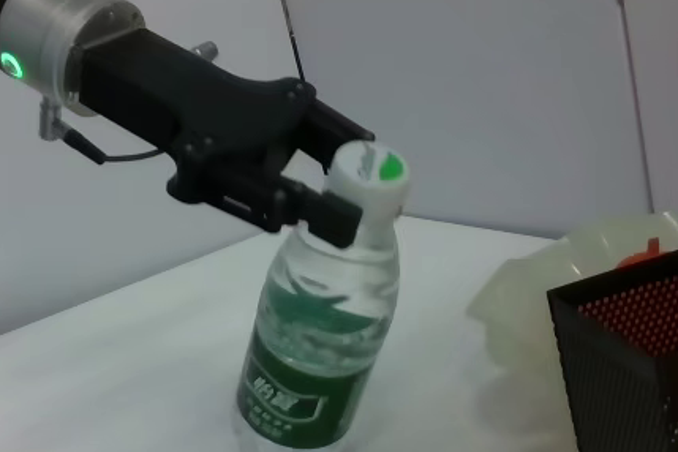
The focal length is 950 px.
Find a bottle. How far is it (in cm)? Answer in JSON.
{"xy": [316, 351], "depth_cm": 43.3}
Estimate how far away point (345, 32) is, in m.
0.875
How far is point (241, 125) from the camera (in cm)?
39.6
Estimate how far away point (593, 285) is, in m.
0.341
